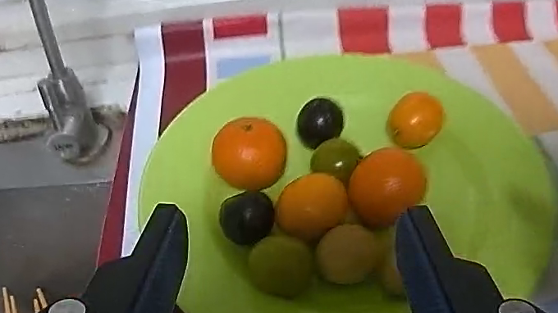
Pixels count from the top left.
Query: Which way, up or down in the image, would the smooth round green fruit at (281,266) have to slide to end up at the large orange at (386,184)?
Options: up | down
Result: up
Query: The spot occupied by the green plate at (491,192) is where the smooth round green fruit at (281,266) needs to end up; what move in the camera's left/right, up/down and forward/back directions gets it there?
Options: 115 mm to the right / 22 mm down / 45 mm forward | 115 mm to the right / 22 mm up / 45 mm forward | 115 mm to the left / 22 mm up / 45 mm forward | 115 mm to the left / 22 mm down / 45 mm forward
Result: 115 mm to the right / 22 mm up / 45 mm forward
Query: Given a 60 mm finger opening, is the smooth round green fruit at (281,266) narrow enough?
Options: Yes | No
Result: Yes
